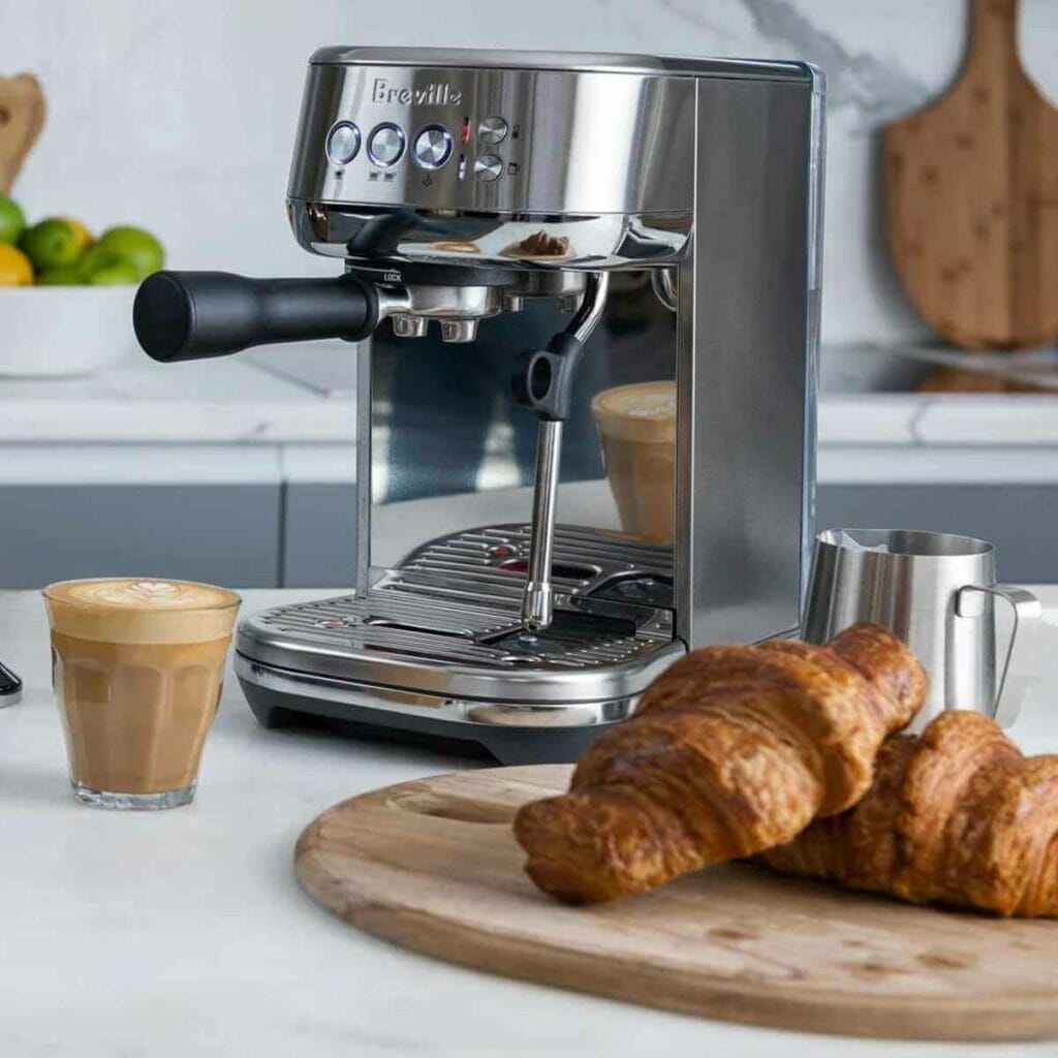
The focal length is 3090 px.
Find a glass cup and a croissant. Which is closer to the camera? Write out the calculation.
Glass cup: pixel (136, 684), depth ≈ 118.7 cm
Croissant: pixel (723, 761), depth ≈ 106.2 cm
Compare the depths: 106.2 < 118.7
Closer to the camera: croissant
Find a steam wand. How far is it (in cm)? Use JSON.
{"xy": [553, 411], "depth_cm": 132.2}
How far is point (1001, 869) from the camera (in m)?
1.070
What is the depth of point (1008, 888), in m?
1.072
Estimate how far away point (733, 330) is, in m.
1.375
